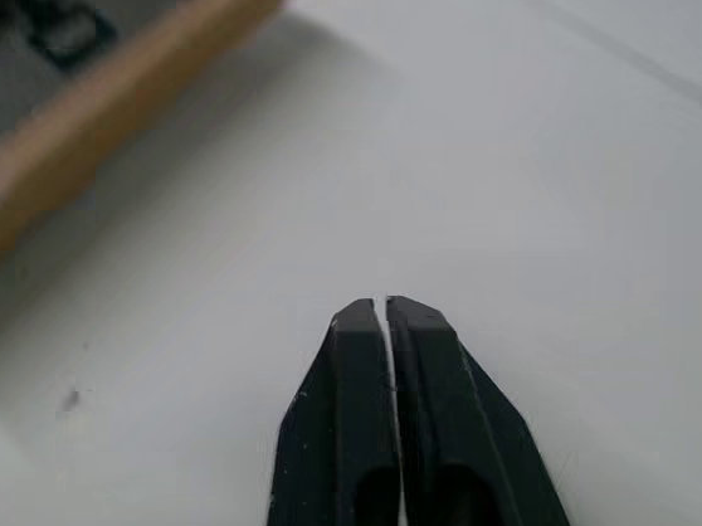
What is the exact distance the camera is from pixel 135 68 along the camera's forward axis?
0.376ft

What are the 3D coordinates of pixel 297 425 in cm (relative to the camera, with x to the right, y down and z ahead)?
(-0.7, 2.2, 6.5)

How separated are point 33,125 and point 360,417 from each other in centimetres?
9.5

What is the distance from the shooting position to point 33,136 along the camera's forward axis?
10.2cm

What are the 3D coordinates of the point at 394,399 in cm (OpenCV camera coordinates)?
(0.6, 1.8, 6.7)

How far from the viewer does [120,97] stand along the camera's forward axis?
4.43 inches

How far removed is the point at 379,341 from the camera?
0.074m

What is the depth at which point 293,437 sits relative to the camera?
6.4 centimetres

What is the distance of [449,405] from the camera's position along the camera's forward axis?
0.064 m

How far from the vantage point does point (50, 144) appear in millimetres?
102

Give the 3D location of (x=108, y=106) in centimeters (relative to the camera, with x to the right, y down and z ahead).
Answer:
(-5.5, -3.6, 11.1)

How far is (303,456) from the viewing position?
0.201 feet

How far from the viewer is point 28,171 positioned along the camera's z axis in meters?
0.100

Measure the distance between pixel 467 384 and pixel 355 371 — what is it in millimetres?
15
